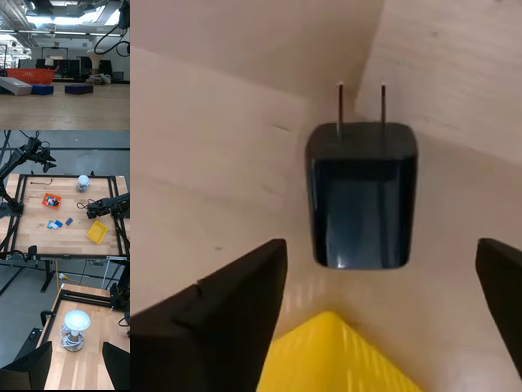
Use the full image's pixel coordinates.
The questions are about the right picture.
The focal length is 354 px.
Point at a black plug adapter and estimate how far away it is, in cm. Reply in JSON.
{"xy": [363, 195], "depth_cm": 10.0}
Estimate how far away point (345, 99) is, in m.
0.117
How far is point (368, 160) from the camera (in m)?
0.096
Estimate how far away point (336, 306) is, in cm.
16.0
